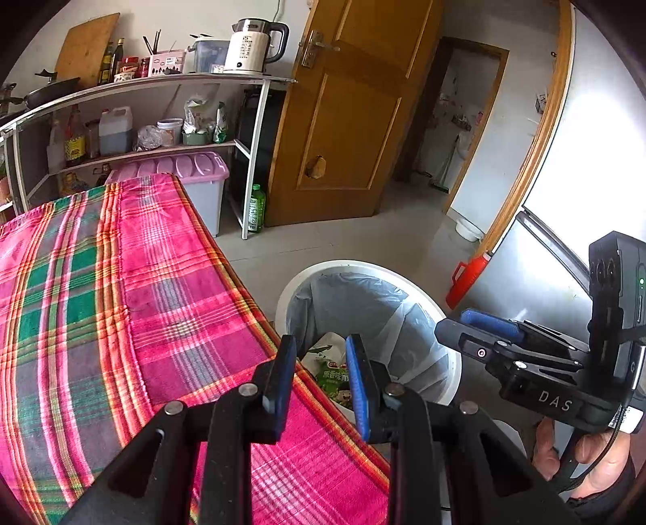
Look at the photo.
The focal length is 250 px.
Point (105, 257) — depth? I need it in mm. 195mm
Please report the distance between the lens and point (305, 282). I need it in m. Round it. 0.31m
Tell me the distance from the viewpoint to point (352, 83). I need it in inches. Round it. 34in
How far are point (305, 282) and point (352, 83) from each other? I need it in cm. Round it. 106cm
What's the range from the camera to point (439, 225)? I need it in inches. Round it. 77in
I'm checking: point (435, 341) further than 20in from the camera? No
